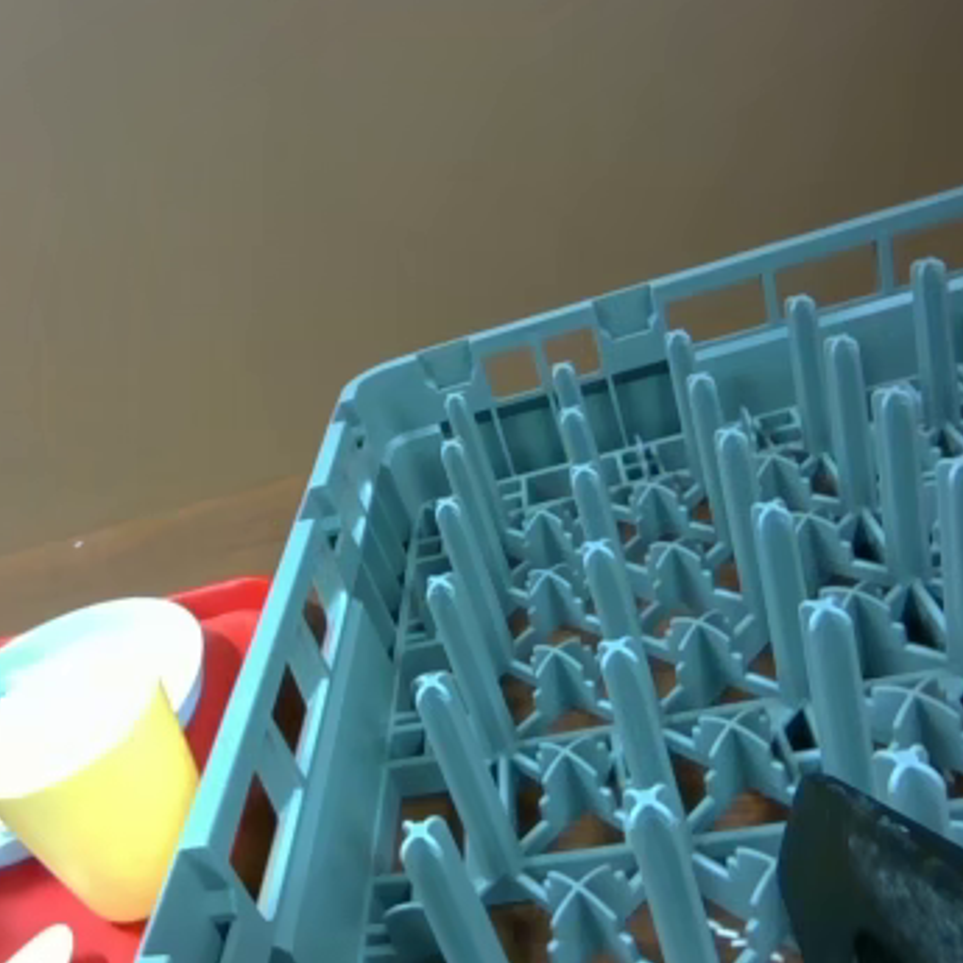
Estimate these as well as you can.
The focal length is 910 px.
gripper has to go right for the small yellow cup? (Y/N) N.
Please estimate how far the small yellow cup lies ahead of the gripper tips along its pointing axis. 160 millimeters.
